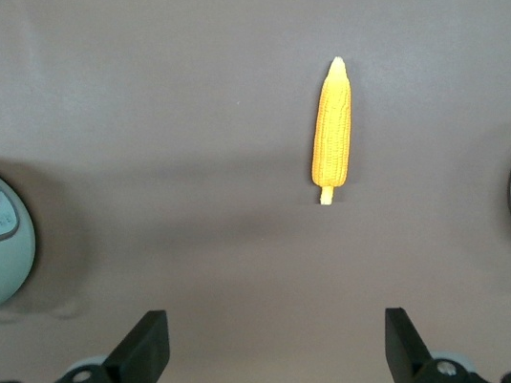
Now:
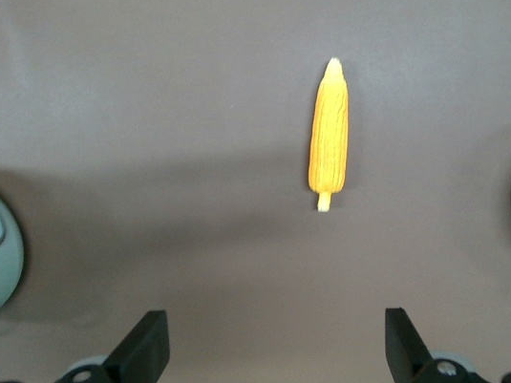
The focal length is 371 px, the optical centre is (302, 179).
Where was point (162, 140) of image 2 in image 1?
[171, 135]
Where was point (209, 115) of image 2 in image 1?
[217, 111]
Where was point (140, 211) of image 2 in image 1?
[148, 204]
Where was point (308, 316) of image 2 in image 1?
[310, 308]
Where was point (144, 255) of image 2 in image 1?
[151, 246]
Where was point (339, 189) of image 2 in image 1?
[341, 184]
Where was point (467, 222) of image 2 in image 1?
[465, 217]
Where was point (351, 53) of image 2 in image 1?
[354, 53]
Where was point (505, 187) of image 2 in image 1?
[502, 184]
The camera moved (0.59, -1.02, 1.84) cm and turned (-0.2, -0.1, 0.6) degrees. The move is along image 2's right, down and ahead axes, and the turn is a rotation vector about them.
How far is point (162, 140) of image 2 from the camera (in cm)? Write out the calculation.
In image 1: (171, 135)
Lens distortion: small
With the camera's turn undone = (171, 135) rotated by (0.2, 0.1, -0.6) degrees = (171, 135)
Disparity in x = 171 − 162 = 9 px, too small to triangulate
Estimated depth ≈ 53.1 cm
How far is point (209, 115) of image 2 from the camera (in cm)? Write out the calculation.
In image 1: (217, 111)
Lens distortion: small
With the camera's turn undone = (217, 111) rotated by (0.2, 0.1, -0.6) degrees = (217, 111)
Disparity in x = 217 − 209 = 8 px, too small to triangulate
Estimated depth ≈ 52.3 cm
